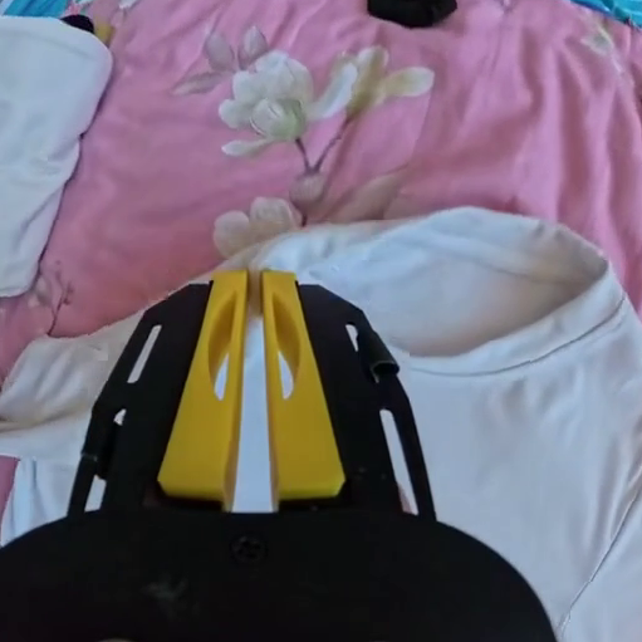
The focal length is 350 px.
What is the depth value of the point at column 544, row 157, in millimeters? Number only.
195
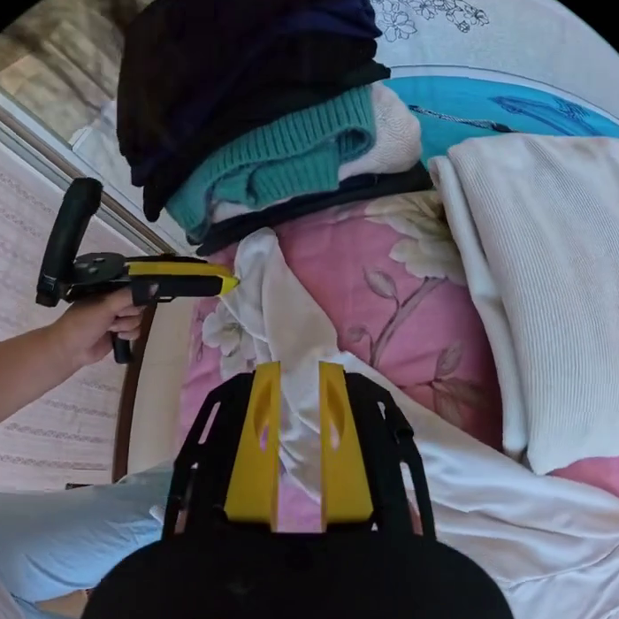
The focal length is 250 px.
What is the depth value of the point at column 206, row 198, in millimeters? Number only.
247
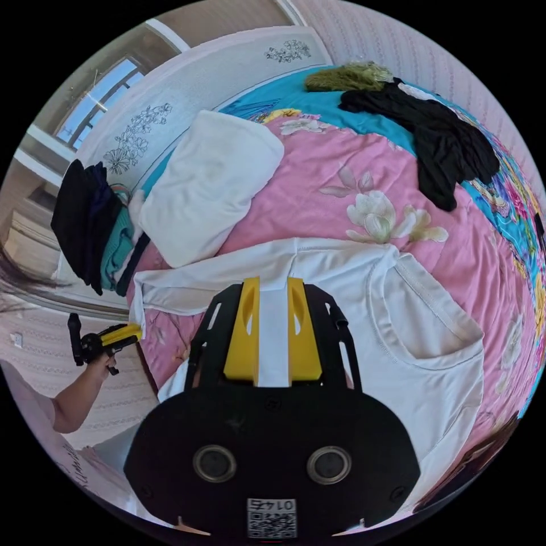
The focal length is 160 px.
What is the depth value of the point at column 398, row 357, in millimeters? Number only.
169
